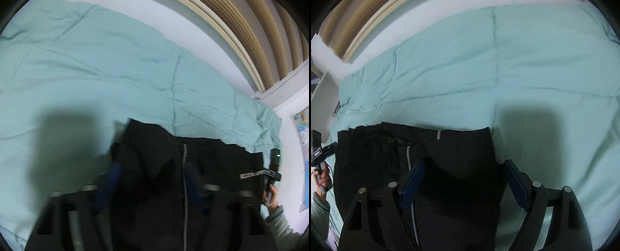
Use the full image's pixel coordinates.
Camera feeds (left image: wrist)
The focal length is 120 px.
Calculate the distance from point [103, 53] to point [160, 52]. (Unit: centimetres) 19
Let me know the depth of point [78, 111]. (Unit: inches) 6
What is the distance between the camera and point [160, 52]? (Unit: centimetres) 33
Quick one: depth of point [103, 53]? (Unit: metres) 0.21
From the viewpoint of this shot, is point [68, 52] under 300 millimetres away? Yes.
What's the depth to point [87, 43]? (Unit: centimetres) 20
